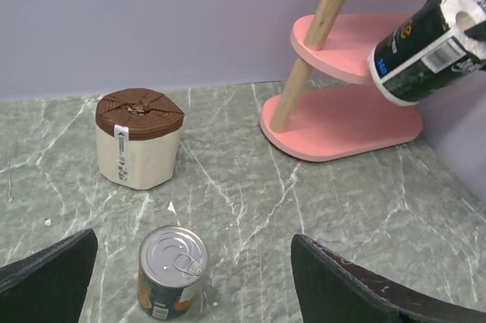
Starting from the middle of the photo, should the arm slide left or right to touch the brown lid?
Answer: left
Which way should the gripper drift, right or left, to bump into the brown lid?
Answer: left
